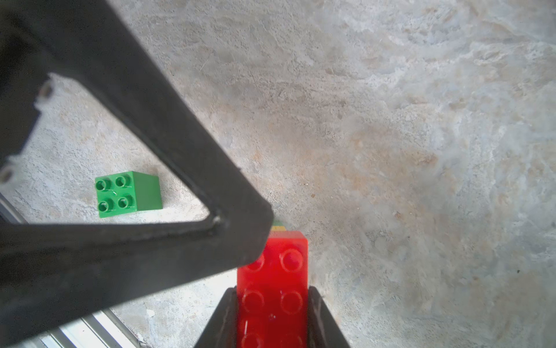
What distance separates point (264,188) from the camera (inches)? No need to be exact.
8 inches

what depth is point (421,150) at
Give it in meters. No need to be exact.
0.20 meters

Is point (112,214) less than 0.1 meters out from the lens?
no

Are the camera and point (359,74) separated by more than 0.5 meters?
no

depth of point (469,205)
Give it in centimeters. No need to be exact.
20 centimeters

